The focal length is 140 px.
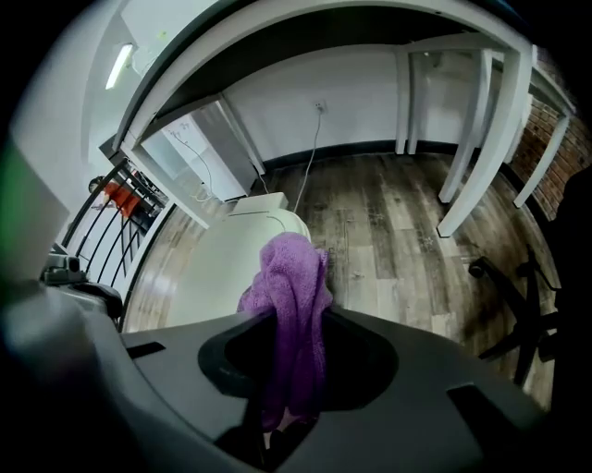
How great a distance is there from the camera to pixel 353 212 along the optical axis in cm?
64.9

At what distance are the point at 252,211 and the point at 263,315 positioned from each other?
18.4 centimetres

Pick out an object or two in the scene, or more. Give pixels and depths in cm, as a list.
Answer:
- bin (223, 268): 17.3 cm
- cloth (293, 290): 9.3 cm

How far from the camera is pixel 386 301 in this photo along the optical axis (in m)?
0.41

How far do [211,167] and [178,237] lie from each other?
2.614ft

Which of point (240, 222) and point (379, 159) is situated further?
point (379, 159)

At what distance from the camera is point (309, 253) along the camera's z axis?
0.10m

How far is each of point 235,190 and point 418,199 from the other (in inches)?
46.74

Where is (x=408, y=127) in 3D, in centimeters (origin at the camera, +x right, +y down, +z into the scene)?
(70.3, -71.8, 61.1)

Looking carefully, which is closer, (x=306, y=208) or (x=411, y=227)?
(x=411, y=227)

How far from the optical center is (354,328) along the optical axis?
6.5 cm

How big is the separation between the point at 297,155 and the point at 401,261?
1007mm

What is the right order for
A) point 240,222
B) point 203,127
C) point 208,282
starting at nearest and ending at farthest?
point 208,282 < point 240,222 < point 203,127

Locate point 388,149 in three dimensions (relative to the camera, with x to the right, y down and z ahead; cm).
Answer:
(64.4, -64.8, 80.7)

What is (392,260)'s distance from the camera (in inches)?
18.69

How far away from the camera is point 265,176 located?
1.12 meters

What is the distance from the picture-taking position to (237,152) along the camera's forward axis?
89.0 cm

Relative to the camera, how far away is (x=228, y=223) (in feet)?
0.74
